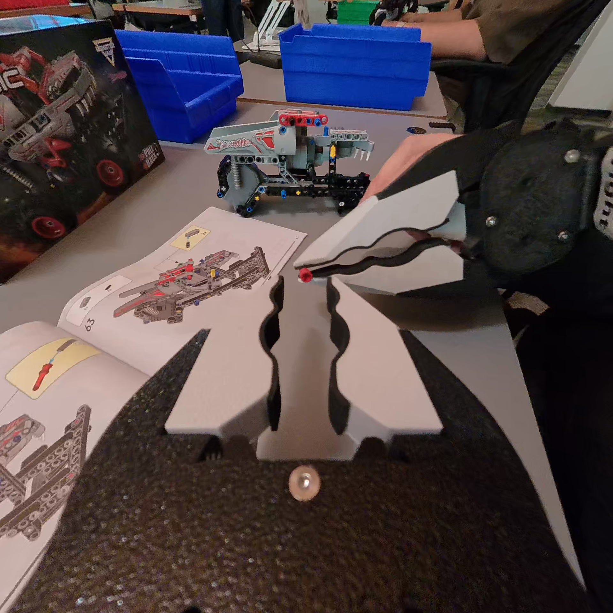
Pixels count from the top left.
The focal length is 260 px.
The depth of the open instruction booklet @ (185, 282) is 22.9 cm.
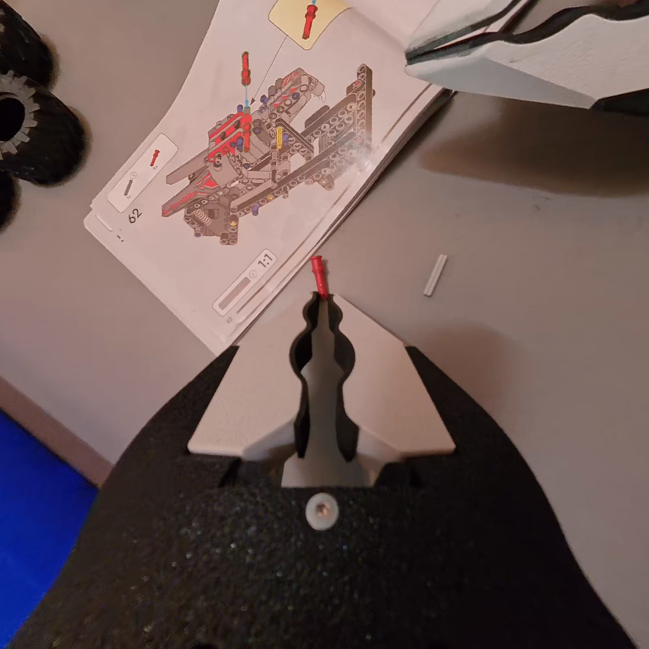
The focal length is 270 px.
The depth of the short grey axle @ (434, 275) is 14.5 cm.
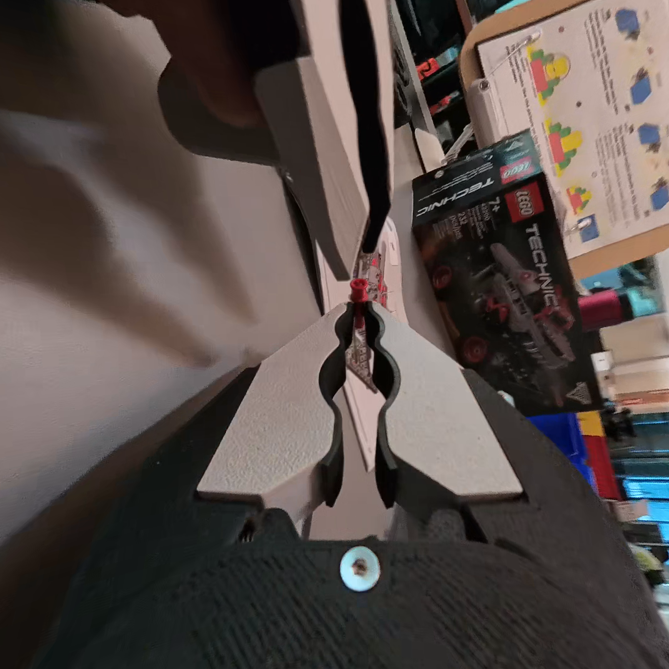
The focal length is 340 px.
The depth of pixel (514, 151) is 34.6 cm.
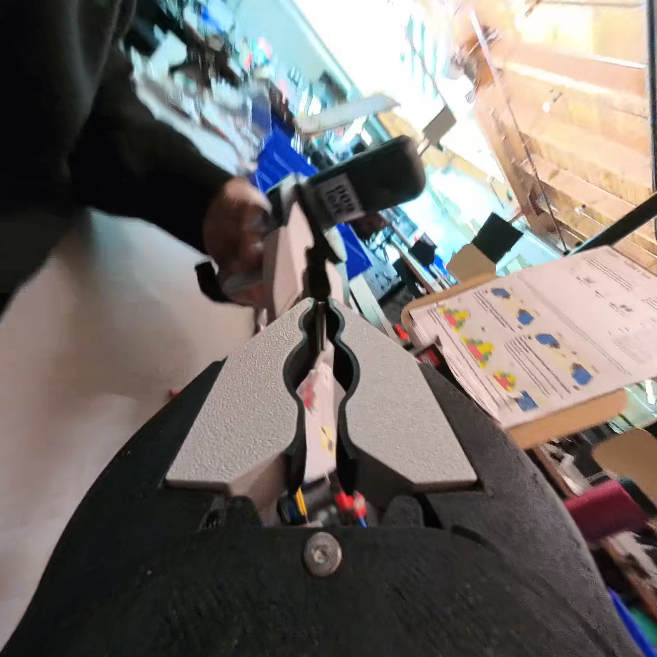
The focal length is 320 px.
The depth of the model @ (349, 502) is 20.3 cm.
